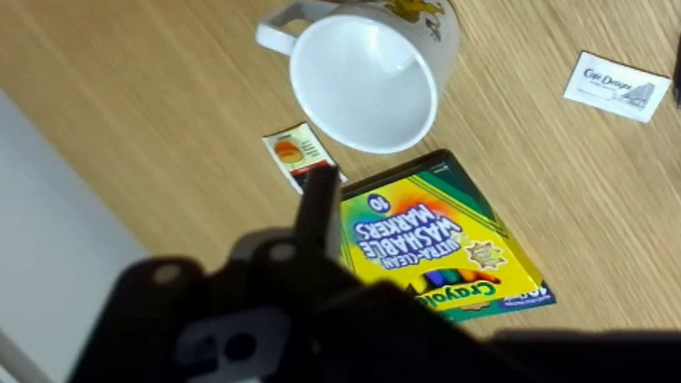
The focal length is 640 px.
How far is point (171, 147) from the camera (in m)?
0.613
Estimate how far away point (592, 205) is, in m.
0.474
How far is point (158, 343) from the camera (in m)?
0.091
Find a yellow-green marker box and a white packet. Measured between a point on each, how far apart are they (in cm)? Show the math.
Yellow-green marker box: at (430, 237), depth: about 53.5 cm
White packet: at (619, 85), depth: about 41.2 cm
Offset in the image plane: about 16.5 cm
Depth offset = 53.5 - 41.2 = 12.3 cm
Straight-line distance = sqrt(offset in the image plane^2 + depth offset^2) = sqrt(16.5^2 + 12.3^2) = 20.6 cm
